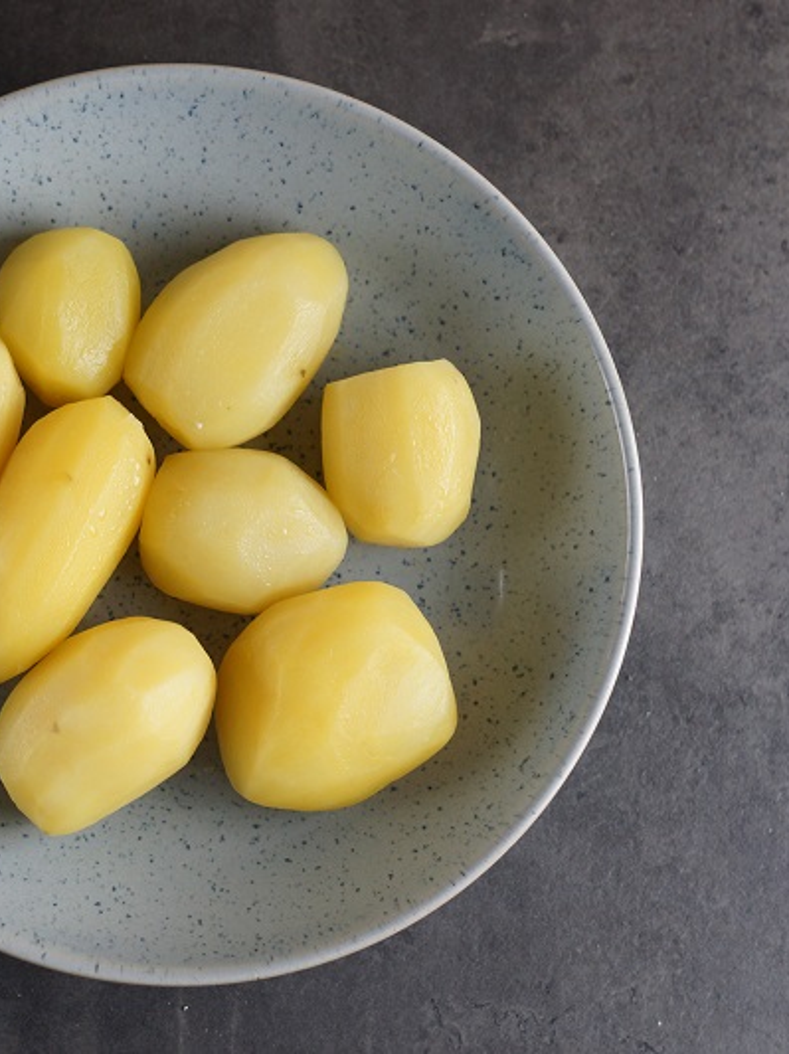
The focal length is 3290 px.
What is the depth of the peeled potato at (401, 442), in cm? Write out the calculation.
Edges: (404, 363), (404, 548)
Physical size: about 5.1 cm
Apparent size = 548 - 363 = 185 px
Distance = focal length * physical size / apparent size = 3290 * 5.1 / 185 = 90.7 cm
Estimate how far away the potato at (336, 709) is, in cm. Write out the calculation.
Edges: (215, 699), (456, 699)
Physical size: about 6.7 cm
Apparent size = 456 - 215 = 241 px
Distance = focal length * physical size / apparent size = 3290 * 6.7 / 241 = 91.5 cm
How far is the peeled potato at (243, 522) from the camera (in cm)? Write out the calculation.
Edges: (138, 537), (349, 537)
Physical size: about 5.9 cm
Apparent size = 349 - 138 = 211 px
Distance = focal length * physical size / apparent size = 3290 * 5.9 / 211 = 92.0 cm
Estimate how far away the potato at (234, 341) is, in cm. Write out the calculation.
Edges: (332, 244), (155, 420)
Physical size: about 6.9 cm
Apparent size = sqrt((332 - 155)^2 + (420 - 244)^2) = 250 px
Distance = focal length * physical size / apparent size = 3290 * 6.9 / 250 = 90.8 cm
